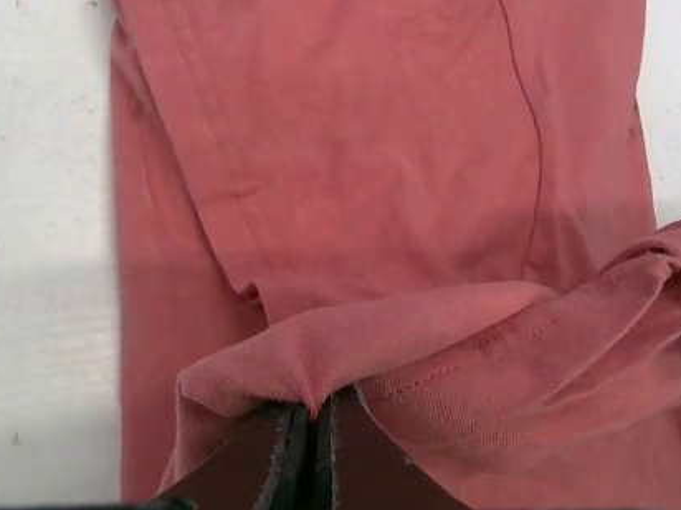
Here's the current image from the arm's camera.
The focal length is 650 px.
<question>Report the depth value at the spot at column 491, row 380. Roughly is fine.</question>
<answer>roughly 15 centimeters</answer>
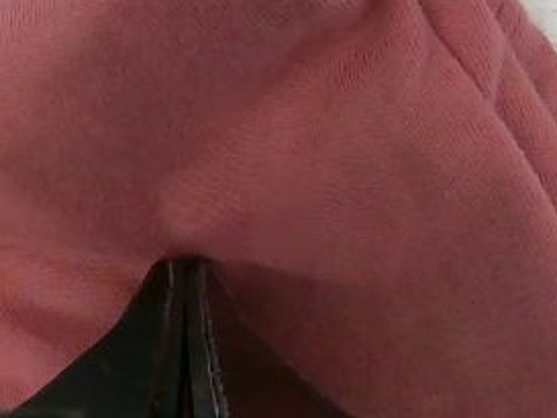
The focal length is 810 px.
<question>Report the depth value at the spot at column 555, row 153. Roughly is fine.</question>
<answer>roughly 13 centimeters</answer>
